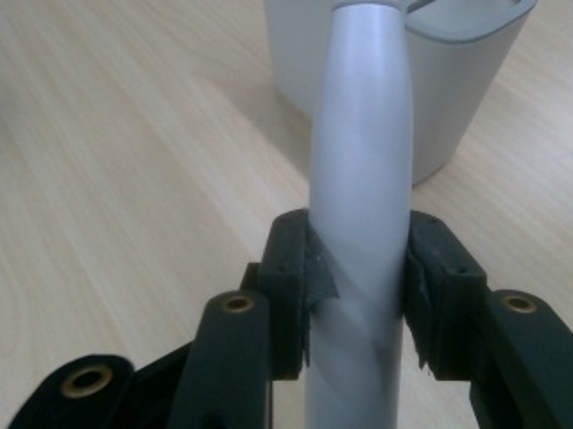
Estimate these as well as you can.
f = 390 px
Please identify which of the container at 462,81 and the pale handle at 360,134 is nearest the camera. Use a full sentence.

Of the container at 462,81 and the pale handle at 360,134, the camera is closer to the pale handle.

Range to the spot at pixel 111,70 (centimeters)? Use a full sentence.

The estimated depth of the spot at pixel 111,70 from the camera is 32.1 cm.

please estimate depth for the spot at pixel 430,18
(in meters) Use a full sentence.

In this image, the depth of the spot at pixel 430,18 is roughly 0.184 m.

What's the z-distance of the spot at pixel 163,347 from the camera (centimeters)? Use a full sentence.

In camera coordinates, the spot at pixel 163,347 has a depth of 20.9 cm.

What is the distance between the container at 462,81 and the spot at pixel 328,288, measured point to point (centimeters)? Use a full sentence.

From the container at 462,81 to the spot at pixel 328,288 it is 14.0 cm.

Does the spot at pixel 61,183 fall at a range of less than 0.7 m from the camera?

yes

